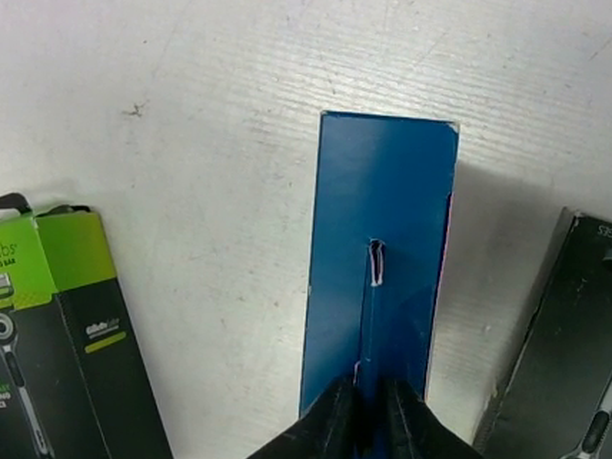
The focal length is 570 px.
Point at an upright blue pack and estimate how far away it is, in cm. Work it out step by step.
Pixel: (382, 226)
Edge pixels: (367, 399), (390, 118)
Size in pixels = sqrt((390 - 367)**2 + (399 - 118)**2) = 282 px
Actual size ~ 7.0 cm
Depth = focal length * actual size / size in pixels = 570 * 7.0 / 282 = 14.1 cm
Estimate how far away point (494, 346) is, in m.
0.33
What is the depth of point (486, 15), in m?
0.29
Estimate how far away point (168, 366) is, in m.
0.38
